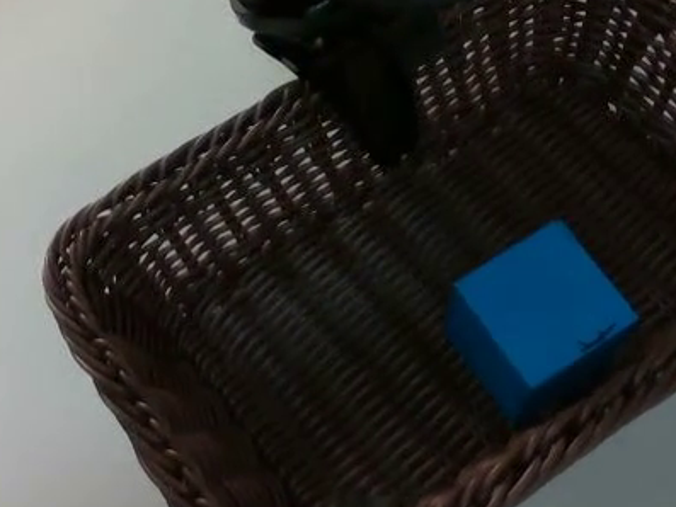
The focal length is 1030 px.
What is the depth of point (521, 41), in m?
0.48
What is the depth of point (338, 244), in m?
0.46
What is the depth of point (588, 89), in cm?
49.0
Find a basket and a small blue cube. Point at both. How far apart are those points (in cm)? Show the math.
Basket: pixel (247, 300), depth ≈ 45.0 cm
Small blue cube: pixel (538, 320), depth ≈ 37.7 cm
Offset across the image ≈ 11.4 cm
Depth offset = 45.0 - 37.7 = 7.3 cm
Straight-line distance = sqrt(offset across the image^2 + depth offset^2) = sqrt(11.4^2 + 7.3^2) = 13.5 cm
